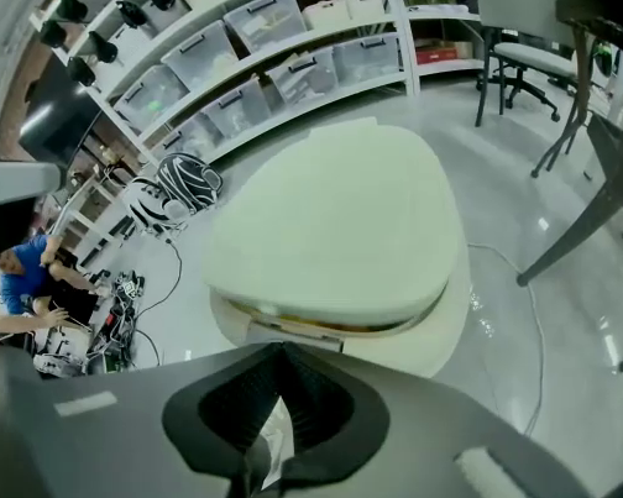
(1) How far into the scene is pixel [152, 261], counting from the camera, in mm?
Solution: roughly 1004 millimeters
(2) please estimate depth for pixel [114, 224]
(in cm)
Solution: roughly 185.2 centimeters
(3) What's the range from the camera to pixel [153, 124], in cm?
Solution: roughly 85.4 centimeters
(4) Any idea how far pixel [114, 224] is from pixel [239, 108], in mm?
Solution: roughly 2664 millimeters
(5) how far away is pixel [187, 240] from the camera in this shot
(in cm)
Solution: roughly 97.9 centimeters
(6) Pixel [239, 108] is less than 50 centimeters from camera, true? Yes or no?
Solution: no
